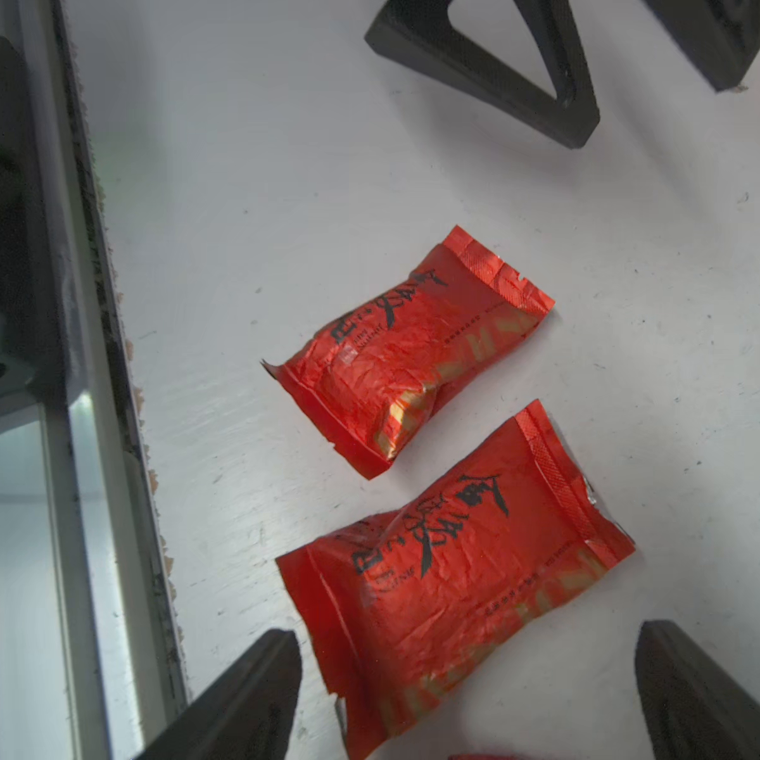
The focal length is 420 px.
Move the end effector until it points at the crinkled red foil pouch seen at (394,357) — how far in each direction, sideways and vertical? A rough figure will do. Shift it 1cm to the left and 3cm up.
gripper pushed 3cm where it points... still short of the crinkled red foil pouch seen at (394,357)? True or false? true
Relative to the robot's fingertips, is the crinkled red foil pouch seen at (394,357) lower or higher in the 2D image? The crinkled red foil pouch seen at (394,357) is higher in the 2D image.
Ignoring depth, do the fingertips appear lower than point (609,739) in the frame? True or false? False.
